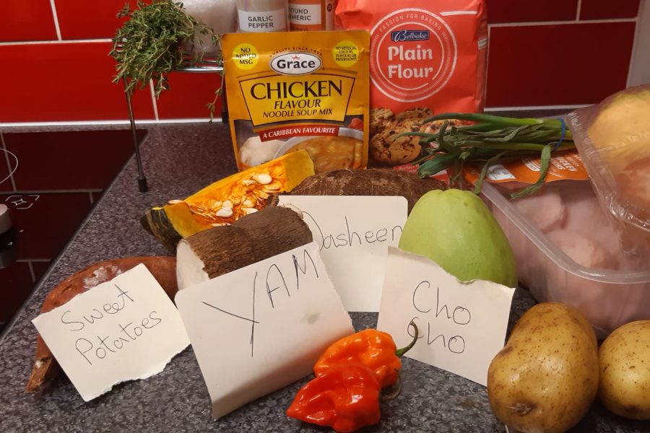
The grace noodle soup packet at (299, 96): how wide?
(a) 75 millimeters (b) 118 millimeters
(b) 118 millimeters
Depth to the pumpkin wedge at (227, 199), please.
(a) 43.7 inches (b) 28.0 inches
(b) 28.0 inches
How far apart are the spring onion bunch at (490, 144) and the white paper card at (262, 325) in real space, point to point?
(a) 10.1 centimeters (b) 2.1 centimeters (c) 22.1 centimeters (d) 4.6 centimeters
(c) 22.1 centimeters
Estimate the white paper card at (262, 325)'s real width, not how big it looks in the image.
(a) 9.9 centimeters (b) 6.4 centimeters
(a) 9.9 centimeters
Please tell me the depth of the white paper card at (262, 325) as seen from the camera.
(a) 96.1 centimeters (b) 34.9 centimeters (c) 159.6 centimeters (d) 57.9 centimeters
(d) 57.9 centimeters
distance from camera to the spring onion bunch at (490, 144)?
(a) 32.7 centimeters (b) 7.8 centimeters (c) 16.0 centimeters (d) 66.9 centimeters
(d) 66.9 centimeters
